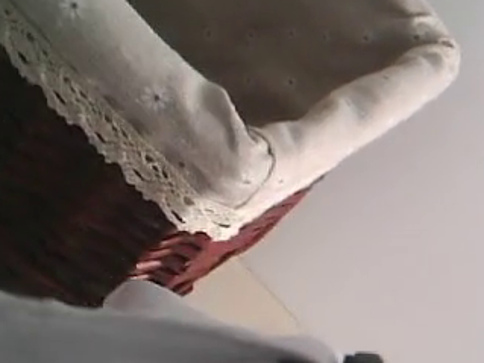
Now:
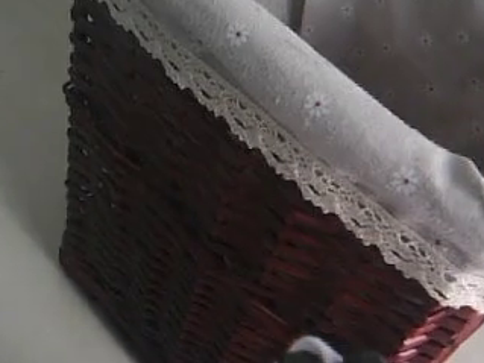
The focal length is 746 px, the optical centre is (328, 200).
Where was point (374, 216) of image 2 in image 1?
[120, 132]
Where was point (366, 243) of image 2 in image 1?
[108, 160]
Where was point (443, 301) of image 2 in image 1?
[180, 225]
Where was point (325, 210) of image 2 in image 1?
[69, 121]
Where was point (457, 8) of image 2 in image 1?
out of view
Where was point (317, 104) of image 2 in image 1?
[73, 5]
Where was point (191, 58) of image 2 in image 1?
out of view
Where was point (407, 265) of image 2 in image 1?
[148, 186]
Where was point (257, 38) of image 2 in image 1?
out of view
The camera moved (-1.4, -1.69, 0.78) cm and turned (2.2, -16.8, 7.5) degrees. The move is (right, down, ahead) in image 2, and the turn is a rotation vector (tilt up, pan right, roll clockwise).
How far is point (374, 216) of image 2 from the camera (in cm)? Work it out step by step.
Match in image 1: (120, 132)
Lens distortion: small
Corrected for the turn = (120, 132) rotated by (-2.2, 16.8, -7.5) degrees = (339, 176)
Disparity in y = 176 − 216 = -40 px
Pixels from centre = 176 − 200 = -24 px
Depth = (focal length × move down − pixels from centre × move ahead) ÷ disparity = (746 × (-1.69) − (-24) × 0.78) ÷ (-40) = (-1260.74 − (-18.72)) ÷ (-40) = -1242.02 ÷ (-40) = 31.1 cm
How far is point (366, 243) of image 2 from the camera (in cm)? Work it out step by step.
Match in image 1: (108, 160)
Lens distortion: small
Corrected for the turn = (108, 160) rotated by (-2.2, 16.8, -7.5) degrees = (331, 204)
Disparity in y = 204 − 243 = -39 px
Pixels from centre = 204 − 200 = 4 px
Depth = (focal length × move down − pixels from centre × move ahead) ÷ disparity = (746 × (-1.69) − 4 × 0.78) ÷ (-39) = (-1260.74 − 3.12) ÷ (-39) = -1263.86 ÷ (-39) = 32.4 cm
